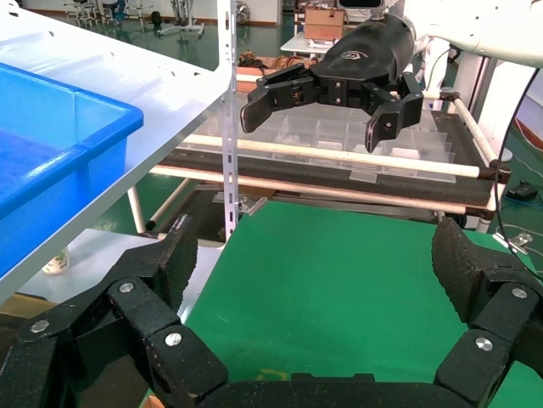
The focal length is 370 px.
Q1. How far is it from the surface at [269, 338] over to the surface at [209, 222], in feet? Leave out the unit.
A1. 3.3

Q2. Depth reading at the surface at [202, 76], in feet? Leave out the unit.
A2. 2.1

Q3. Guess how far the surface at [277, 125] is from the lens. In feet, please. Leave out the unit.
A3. 4.0

